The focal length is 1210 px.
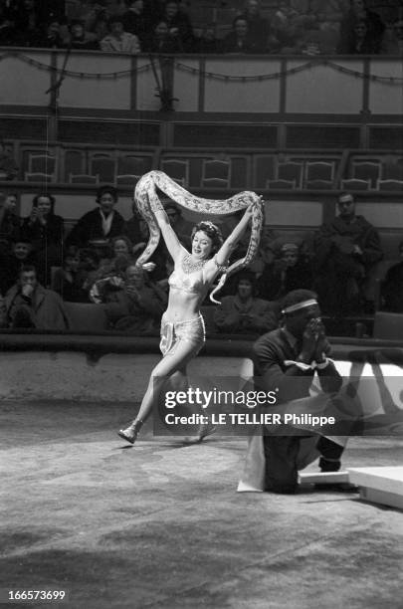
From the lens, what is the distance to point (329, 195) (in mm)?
15633

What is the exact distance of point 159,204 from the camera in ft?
37.3

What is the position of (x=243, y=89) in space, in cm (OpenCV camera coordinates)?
(61, -316, 1777)

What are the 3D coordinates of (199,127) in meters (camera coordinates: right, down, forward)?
(-0.03, -2.58, 17.69)

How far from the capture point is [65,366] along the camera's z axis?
43.7 ft

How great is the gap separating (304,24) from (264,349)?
11377 millimetres

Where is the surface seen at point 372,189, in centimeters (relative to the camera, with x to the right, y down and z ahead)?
(227, -152, 1605)

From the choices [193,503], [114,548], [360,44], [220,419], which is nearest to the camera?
[114,548]

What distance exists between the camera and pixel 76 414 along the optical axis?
12.3 m

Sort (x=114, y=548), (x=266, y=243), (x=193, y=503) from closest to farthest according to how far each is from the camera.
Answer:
(x=114, y=548) → (x=193, y=503) → (x=266, y=243)

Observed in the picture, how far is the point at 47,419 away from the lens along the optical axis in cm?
1190

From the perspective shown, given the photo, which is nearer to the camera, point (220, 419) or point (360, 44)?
point (220, 419)

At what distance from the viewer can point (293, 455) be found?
26.6 ft

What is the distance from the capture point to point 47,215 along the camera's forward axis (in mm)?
14805

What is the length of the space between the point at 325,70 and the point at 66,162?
4049 millimetres

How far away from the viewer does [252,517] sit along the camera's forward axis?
7297 mm

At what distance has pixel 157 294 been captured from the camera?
44.7ft

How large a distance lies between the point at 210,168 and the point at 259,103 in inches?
64.5

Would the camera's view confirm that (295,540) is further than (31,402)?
No

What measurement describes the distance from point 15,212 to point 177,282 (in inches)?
196

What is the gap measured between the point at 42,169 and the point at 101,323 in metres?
3.75

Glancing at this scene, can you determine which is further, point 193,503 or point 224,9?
point 224,9

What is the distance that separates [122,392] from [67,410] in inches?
35.6
